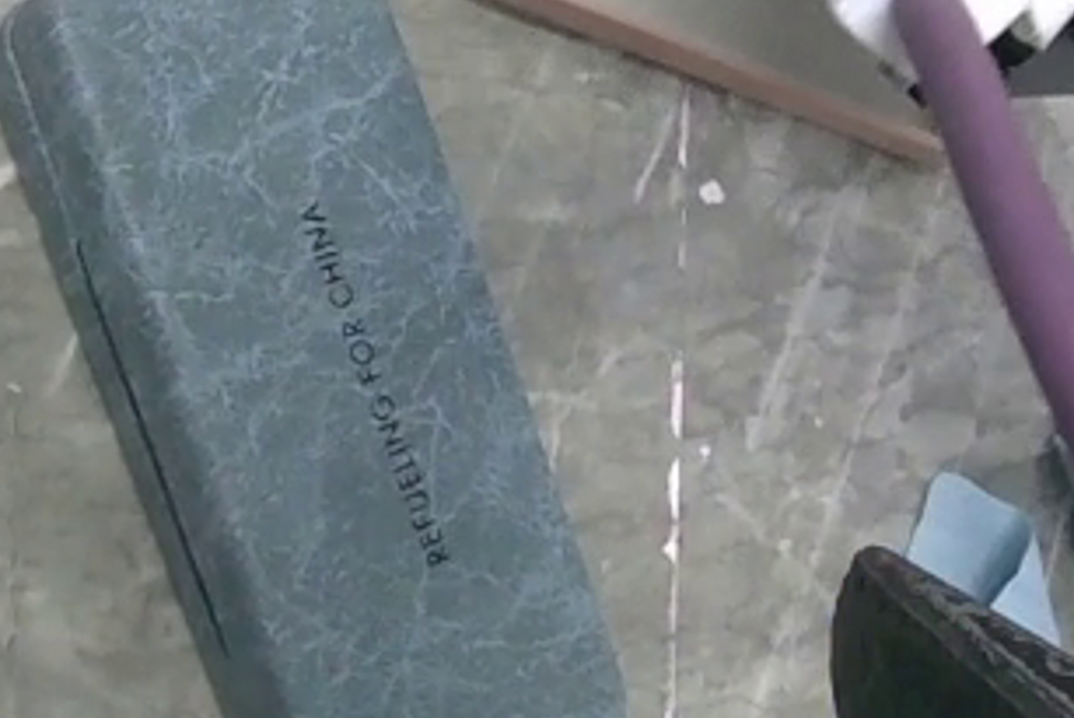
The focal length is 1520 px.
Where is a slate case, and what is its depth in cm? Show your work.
Position in the image: (201, 71)
Edge pixels: (125, 455), (498, 323)
Apparent span = sqrt((498 - 125)^2 + (455 - 323)^2) = 396 px
True span ≈ 7.1 cm
Distance = focal length * true span / apparent span = 1520 * 7.1 / 396 = 27.3 cm
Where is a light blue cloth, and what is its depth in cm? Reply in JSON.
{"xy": [995, 544], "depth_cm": 38.9}
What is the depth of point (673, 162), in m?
0.352
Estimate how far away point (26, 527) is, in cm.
26.5
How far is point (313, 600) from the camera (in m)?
0.253
